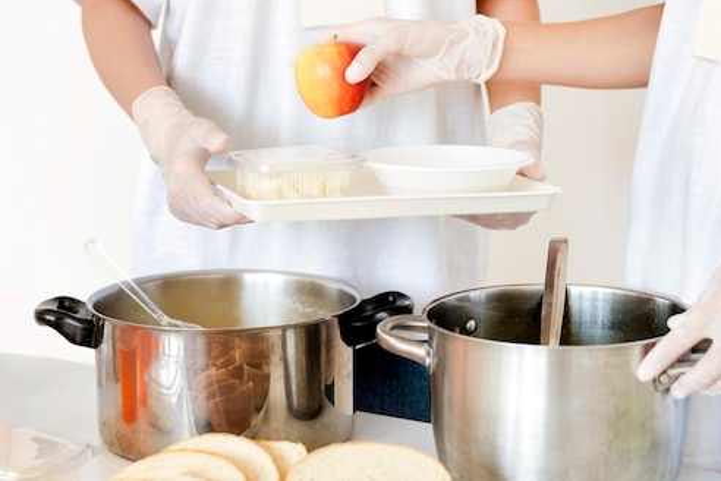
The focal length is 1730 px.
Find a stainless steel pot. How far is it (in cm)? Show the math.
Pixel: (229, 358)
Opposite edges: (35, 320), (411, 311)
Apparent span = √((411 − 35)² + (320 − 311)²) = 376 px
True span ≈ 33.2 cm
Depth = focal length × true span ÷ apparent span = 1730 × 33.2 ÷ 376 = 152.8 cm
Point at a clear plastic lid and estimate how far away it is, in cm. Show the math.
Pixel: (293, 159)
Opposite edges: (229, 160), (361, 159)
Apparent span = √((361 − 229)² + (160 − 159)²) = 132 px
True span ≈ 13.3 cm
Depth = focal length × true span ÷ apparent span = 1730 × 13.3 ÷ 132 = 174.3 cm
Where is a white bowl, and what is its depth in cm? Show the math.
Pixel: (444, 169)
Opposite edges: (367, 167), (534, 160)
Apparent span = √((534 − 367)² + (167 − 160)²) = 167 px
True span ≈ 16.9 cm
Depth = focal length × true span ÷ apparent span = 1730 × 16.9 ÷ 167 = 175.1 cm
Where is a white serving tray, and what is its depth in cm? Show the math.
Pixel: (386, 204)
Opposite edges: (230, 201), (553, 198)
Apparent span = √((553 − 230)² + (201 − 198)²) = 323 px
True span ≈ 32.0 cm
Depth = focal length × true span ÷ apparent span = 1730 × 32.0 ÷ 323 = 171.4 cm
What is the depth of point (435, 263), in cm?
211.6
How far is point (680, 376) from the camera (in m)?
1.449
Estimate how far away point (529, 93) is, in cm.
214.6
